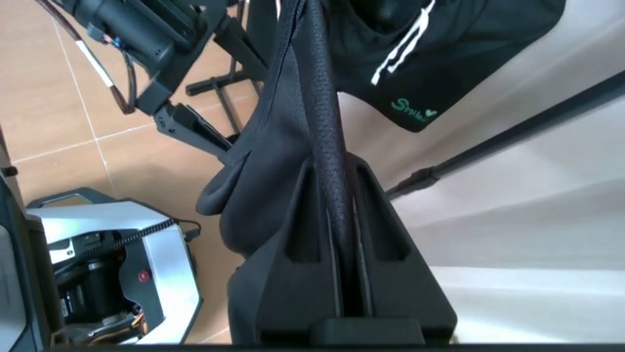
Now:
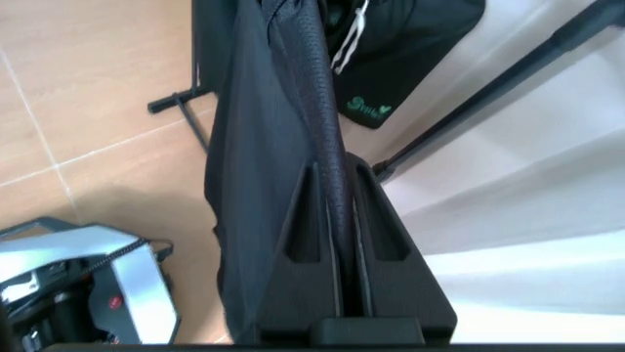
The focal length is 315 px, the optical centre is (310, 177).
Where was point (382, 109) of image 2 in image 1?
[427, 112]
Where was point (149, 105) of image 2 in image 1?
[188, 87]
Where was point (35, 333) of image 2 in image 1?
[69, 298]
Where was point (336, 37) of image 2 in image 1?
[394, 35]
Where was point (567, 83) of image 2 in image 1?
out of view
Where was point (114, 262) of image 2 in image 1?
[145, 238]
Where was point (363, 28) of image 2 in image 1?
[426, 28]
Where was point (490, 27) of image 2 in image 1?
[557, 39]
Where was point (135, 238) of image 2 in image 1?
[165, 217]
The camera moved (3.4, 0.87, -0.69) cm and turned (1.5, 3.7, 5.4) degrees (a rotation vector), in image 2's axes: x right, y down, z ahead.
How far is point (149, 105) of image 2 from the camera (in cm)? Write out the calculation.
Match in image 1: (188, 87)
Lens distortion: small
With the camera's turn undone = (188, 87) rotated by (-1.5, -3.7, -5.4) degrees = (157, 106)
Shift in x = 157 - 149 = 8 px, too small to triangulate
Estimated depth ≈ 122.5 cm
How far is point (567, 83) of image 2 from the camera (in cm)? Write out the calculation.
Match in image 1: out of view, so can't triangulate
Estimated depth ≈ 44.2 cm
